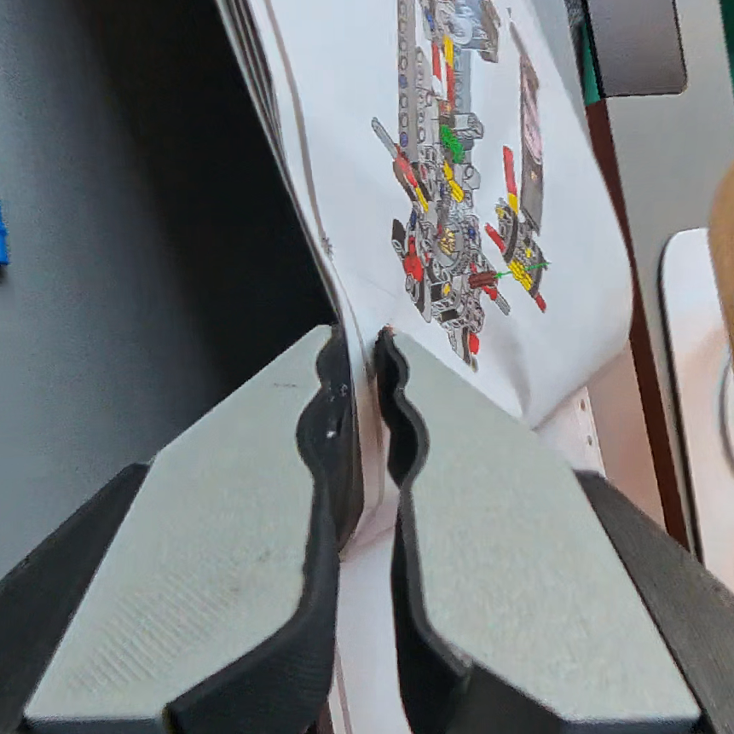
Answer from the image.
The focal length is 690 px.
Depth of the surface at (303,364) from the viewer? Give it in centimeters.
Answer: 11.9 centimeters.
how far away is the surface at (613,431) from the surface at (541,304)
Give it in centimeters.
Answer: 12.1 centimeters.
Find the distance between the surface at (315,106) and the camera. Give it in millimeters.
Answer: 146 millimeters.
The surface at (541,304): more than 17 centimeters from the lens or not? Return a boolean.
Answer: True
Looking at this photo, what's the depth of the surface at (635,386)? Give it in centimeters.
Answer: 34.2 centimeters.
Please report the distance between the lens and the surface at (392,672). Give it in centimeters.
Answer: 22.3 centimeters.
